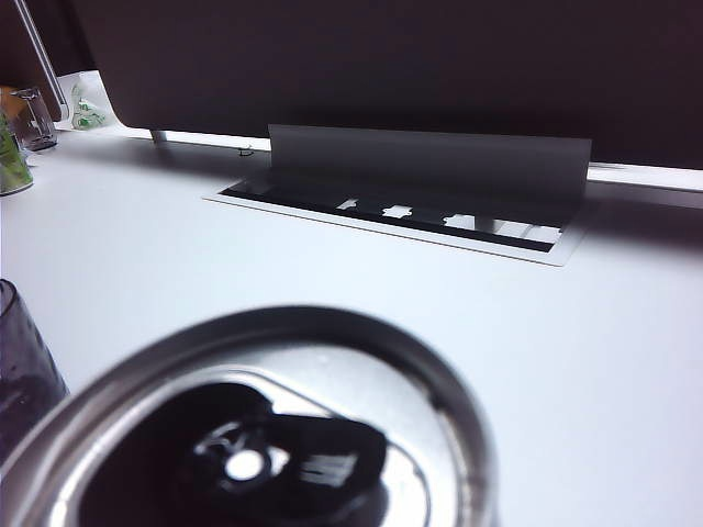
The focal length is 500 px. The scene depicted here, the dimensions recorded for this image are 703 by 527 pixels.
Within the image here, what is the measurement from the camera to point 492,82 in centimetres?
42.5

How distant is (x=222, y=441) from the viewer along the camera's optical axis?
0.25 meters

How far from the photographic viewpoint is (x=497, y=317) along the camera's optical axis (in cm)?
30.0

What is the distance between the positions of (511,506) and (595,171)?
1.077 ft

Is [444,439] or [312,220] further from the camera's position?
[312,220]

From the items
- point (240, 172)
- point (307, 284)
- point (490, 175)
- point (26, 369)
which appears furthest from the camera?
point (240, 172)

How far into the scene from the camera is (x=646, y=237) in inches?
14.06

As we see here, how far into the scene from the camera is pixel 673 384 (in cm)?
23.6

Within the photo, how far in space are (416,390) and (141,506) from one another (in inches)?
5.51

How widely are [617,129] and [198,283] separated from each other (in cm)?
34.5

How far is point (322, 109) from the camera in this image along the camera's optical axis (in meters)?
0.56

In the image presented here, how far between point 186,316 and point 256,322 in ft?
0.23

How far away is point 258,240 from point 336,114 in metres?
0.19

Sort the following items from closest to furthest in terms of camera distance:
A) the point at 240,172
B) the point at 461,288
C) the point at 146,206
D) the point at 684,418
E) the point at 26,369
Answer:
the point at 26,369, the point at 684,418, the point at 461,288, the point at 146,206, the point at 240,172

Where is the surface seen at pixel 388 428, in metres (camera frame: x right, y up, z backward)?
(0.015, -0.081, -0.243)

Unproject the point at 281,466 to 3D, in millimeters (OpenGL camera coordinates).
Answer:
(-35, -95, -233)

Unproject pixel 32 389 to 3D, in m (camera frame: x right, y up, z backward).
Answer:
(-0.132, -0.052, -0.203)

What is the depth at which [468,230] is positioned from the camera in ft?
1.32

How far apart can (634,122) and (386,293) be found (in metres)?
0.23

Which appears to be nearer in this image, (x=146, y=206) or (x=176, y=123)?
(x=146, y=206)

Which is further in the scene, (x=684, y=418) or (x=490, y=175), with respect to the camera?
(x=490, y=175)

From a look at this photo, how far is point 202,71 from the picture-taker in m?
0.65

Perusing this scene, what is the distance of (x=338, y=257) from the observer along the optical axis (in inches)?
15.53
